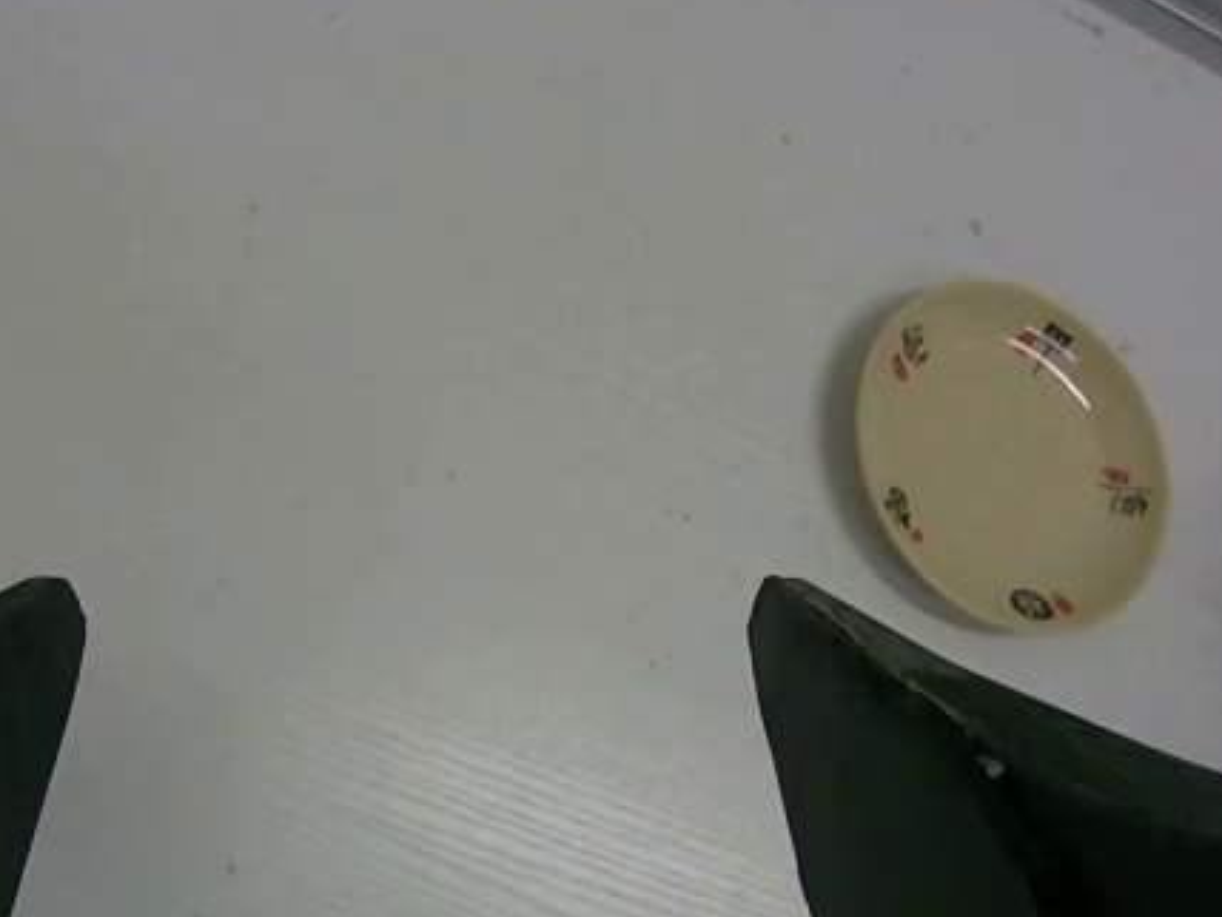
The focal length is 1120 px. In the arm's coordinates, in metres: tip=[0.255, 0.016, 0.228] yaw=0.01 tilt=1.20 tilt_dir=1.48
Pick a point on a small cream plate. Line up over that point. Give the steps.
Small cream plate: pixel (1015, 457)
Going straight down, the gripper lands at: (258, 730)
Gap right in the picture ≈ 0.305 m
Gap up in the picture ≈ 0.116 m
Picture right, in the arm's axes = (cos(yaw), sin(yaw)) = (cos(0.01), sin(0.01)) = (1.000, 0.010)
Picture up, in the arm's axes = (-sin(yaw), cos(yaw)) = (-0.010, 1.000)
Move = gap right * picture right + gap up * picture up = 0.305 * (1.000, 0.010) + 0.116 * (-0.010, 1.000) = (0.304, 0.119) m
Target = tip + move = (0.255, 0.016) + (0.304, 0.119) = (0.559, 0.135) m
Distance to move = sqrt(0.304^2 + 0.119^2) = 0.326 m
Lined up already (within 0.02 m)? 0.326 >= 0.02, so no
